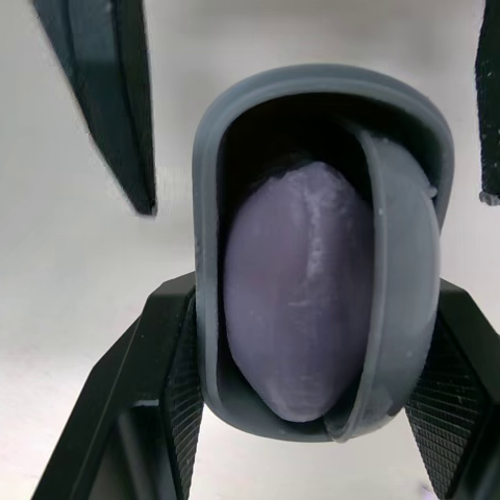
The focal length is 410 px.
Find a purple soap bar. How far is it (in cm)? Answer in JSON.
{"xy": [298, 276], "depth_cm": 5.6}
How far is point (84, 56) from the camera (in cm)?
6.0
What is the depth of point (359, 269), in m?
0.058
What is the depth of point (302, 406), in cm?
6.3
